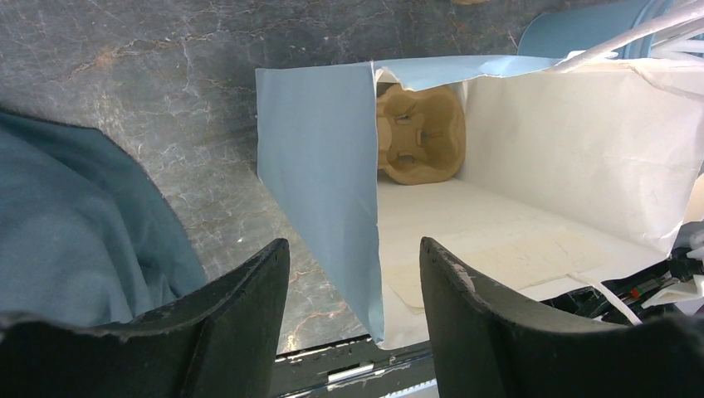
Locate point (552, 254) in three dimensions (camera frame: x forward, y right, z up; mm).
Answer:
(228, 124, -35)

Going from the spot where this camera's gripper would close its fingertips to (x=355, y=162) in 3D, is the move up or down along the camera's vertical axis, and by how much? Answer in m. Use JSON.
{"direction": "up", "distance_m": 0.033}

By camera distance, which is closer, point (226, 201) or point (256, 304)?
point (256, 304)

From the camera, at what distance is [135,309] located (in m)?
0.27

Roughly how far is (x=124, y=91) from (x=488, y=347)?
0.34 m

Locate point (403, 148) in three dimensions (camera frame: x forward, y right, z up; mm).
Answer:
(413, 53, 60)

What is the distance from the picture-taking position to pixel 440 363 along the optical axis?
0.11m

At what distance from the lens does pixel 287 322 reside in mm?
440

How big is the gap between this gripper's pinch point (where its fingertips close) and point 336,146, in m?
0.04

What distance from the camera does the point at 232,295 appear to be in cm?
8.7

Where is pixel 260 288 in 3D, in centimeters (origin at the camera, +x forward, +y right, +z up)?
(10.4, -2.8, -2.6)

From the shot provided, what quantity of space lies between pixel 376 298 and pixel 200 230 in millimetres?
280

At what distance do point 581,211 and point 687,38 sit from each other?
0.874ft

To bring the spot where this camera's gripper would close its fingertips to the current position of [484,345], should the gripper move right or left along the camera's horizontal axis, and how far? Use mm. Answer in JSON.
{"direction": "right", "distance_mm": 28}

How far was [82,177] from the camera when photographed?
26.1 centimetres

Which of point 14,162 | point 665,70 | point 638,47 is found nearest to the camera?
point 665,70

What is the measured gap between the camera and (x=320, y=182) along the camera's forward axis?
175 millimetres

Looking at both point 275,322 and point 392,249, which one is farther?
point 392,249

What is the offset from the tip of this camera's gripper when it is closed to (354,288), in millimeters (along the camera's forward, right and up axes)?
(5, 0, -19)

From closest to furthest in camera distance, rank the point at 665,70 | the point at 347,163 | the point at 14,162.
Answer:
1. the point at 347,163
2. the point at 665,70
3. the point at 14,162

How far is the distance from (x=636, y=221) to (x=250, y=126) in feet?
1.07

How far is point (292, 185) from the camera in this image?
0.23 m

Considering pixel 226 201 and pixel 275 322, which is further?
pixel 226 201

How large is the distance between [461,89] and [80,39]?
0.34 meters

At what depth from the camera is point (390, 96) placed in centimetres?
37.2

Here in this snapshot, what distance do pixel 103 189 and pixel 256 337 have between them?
25.8 cm

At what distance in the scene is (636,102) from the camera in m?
0.23
